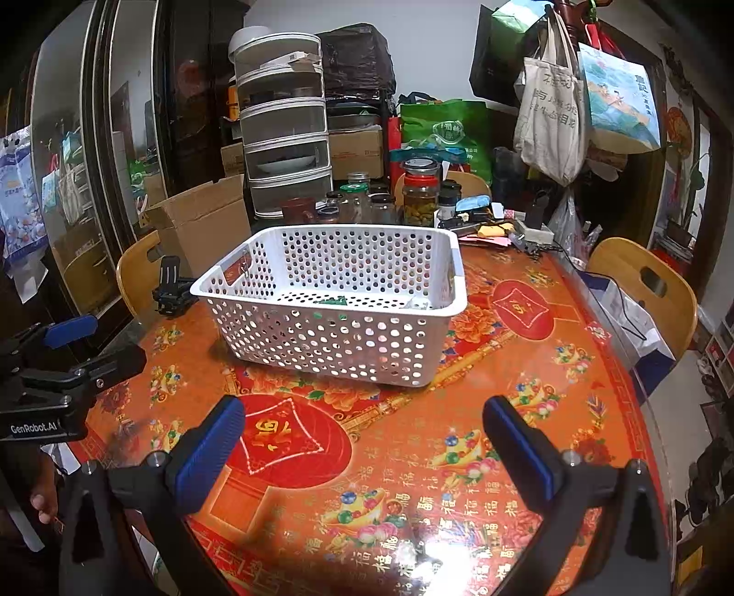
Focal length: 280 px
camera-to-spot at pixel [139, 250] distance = 591mm
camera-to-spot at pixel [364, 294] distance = 476mm
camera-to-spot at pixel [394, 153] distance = 1049mm
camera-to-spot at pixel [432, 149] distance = 1011mm
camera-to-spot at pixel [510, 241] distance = 622mm
